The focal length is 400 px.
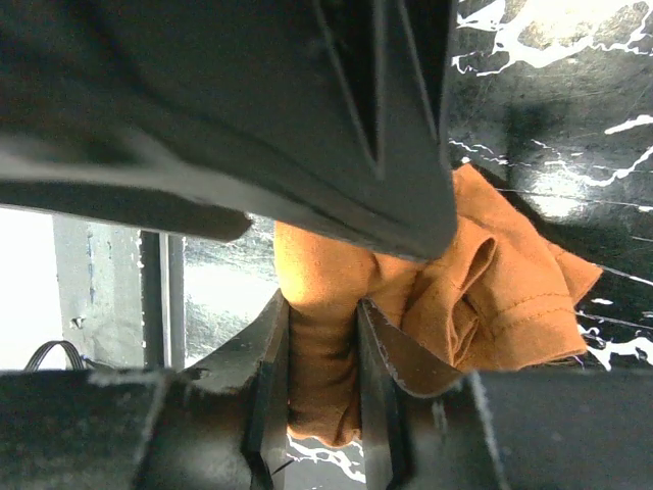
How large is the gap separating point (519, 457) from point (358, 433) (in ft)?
0.408

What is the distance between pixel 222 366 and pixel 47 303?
1.157 ft

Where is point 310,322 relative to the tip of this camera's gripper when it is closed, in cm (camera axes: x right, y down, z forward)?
(-0.4, 0.3, -2.7)

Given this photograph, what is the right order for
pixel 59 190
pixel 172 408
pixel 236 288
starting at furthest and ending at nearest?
pixel 236 288 → pixel 59 190 → pixel 172 408

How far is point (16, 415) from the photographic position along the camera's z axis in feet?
0.104

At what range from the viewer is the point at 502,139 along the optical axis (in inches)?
5.12

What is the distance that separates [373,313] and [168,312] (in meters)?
0.194

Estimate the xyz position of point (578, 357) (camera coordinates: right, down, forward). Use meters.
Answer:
(0.079, 0.035, 0.127)

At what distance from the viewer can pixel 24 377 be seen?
3.4 centimetres

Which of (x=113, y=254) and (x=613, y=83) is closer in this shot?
(x=613, y=83)

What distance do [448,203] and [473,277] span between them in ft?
0.132

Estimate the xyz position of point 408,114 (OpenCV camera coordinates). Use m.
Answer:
(0.014, -0.024, 0.070)

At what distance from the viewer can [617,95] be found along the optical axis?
0.111 meters

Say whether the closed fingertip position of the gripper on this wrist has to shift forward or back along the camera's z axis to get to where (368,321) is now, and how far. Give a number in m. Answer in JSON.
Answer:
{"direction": "back", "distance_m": 0.036}

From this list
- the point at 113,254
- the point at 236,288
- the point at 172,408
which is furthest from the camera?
the point at 113,254

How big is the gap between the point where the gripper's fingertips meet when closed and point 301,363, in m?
0.030

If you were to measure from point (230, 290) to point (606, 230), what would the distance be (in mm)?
171

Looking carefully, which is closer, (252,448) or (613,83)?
(252,448)

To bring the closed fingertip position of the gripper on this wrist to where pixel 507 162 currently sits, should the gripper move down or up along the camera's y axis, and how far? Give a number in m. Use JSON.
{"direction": "up", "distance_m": 0.048}

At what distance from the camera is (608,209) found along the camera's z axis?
0.117 m

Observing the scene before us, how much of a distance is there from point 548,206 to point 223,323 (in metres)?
0.171

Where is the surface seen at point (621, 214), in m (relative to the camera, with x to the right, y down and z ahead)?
(0.085, -0.010, 0.115)

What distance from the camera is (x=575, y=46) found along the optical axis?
115 mm

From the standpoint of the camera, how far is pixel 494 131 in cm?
13.1

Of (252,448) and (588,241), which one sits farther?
(588,241)

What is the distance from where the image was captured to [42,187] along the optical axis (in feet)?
0.317

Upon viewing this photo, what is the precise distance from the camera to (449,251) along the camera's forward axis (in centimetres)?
12.2
